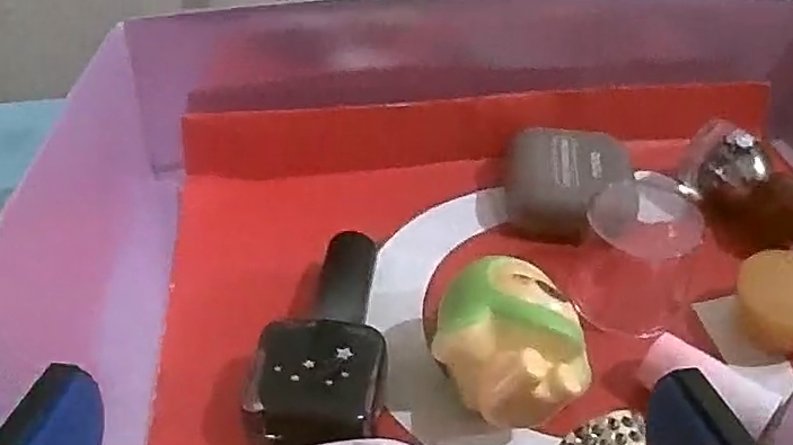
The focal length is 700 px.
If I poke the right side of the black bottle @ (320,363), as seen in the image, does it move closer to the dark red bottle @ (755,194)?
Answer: no
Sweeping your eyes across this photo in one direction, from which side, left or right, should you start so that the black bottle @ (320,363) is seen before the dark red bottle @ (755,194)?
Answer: left
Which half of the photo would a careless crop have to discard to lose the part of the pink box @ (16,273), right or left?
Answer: left
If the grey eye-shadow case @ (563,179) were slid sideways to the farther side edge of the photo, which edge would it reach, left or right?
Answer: left
